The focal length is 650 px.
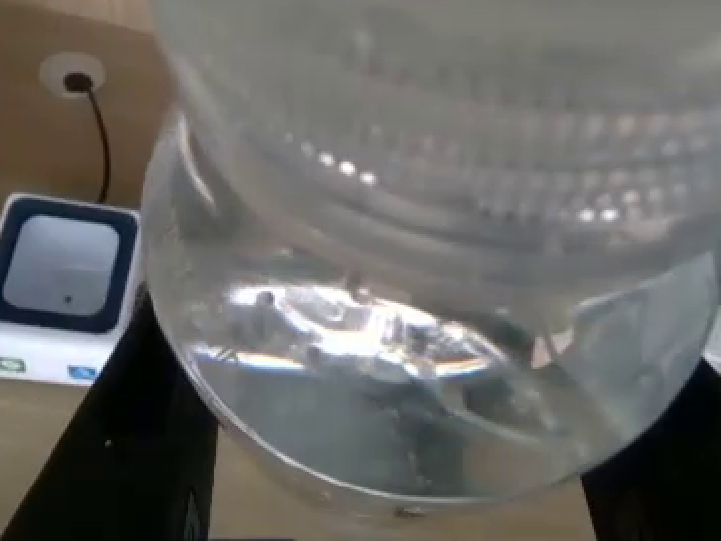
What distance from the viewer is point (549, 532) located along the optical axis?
0.504 m

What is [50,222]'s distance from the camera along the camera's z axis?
1.565ft

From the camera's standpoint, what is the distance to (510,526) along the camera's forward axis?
0.493 metres

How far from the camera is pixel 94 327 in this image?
0.444m

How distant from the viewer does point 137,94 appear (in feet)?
1.923

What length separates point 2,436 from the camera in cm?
40.8

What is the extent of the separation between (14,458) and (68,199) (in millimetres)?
209

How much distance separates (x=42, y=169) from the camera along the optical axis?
20.47 inches

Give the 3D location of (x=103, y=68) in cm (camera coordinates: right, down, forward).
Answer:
(-23.9, -18.8, 58.3)

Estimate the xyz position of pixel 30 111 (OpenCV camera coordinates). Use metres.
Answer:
(-0.289, -0.139, 0.546)

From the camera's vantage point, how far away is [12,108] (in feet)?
1.778

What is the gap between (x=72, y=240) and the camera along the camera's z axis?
47.7cm

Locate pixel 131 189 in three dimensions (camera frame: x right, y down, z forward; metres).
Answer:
(-0.193, -0.068, 0.532)
